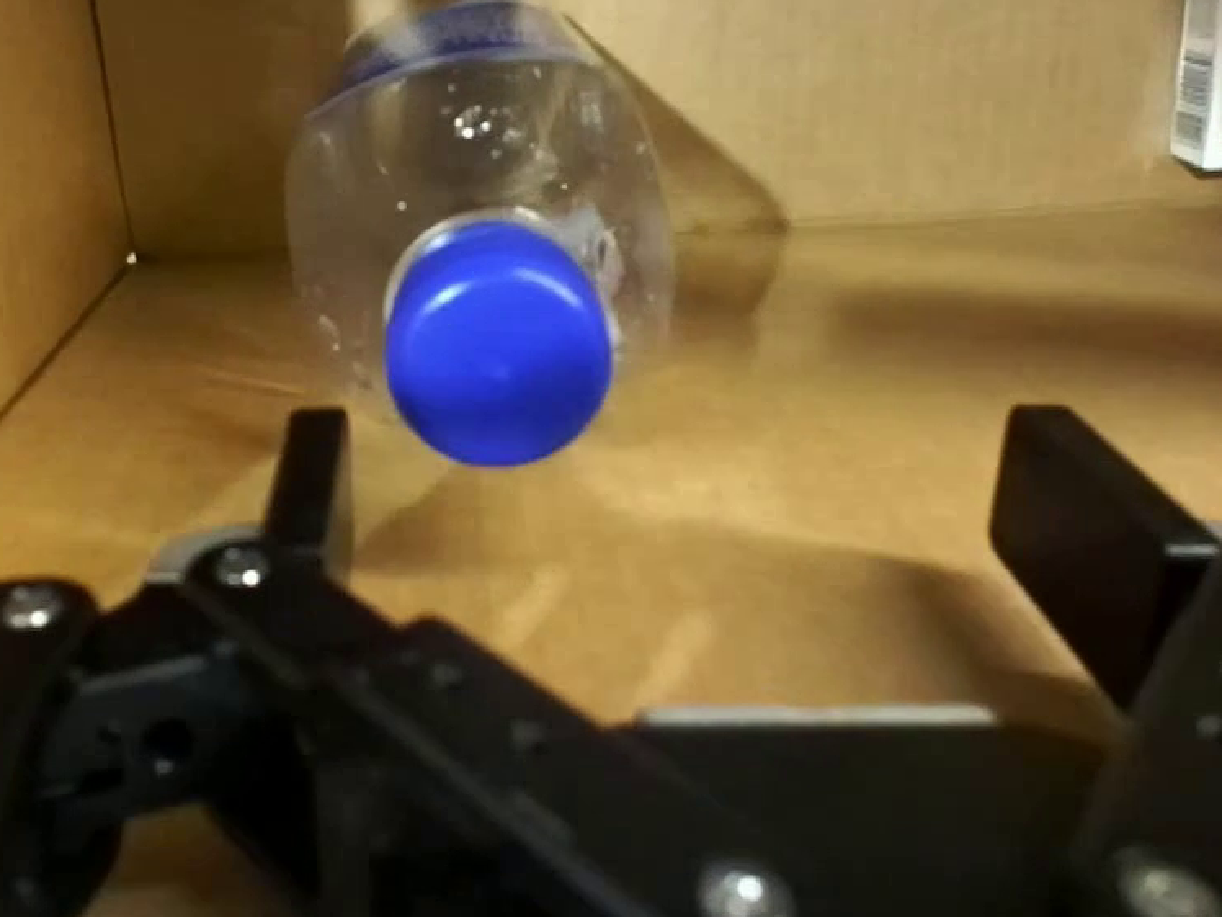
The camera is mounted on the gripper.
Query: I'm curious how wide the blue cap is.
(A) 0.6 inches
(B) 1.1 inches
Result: B
